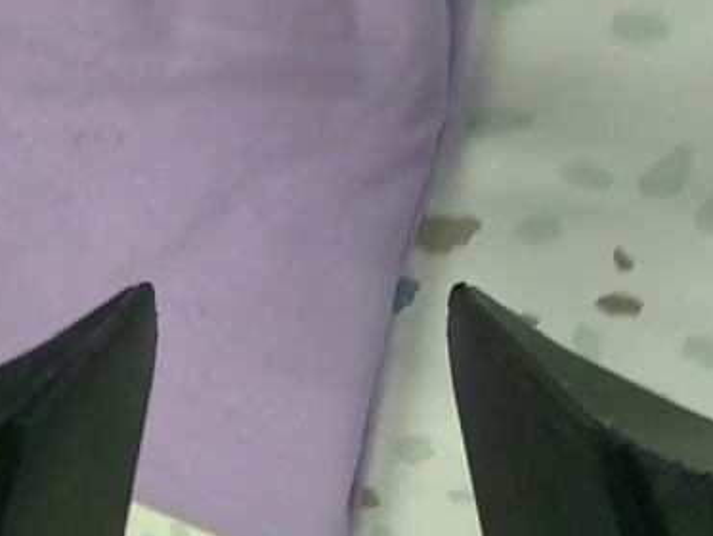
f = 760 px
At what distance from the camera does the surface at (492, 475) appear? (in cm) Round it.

12 cm

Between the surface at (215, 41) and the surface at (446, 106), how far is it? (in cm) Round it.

7 cm

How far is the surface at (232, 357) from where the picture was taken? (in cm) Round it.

25 cm

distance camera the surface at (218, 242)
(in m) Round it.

0.23 m

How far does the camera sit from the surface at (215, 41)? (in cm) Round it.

20 cm

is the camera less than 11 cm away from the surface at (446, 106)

no

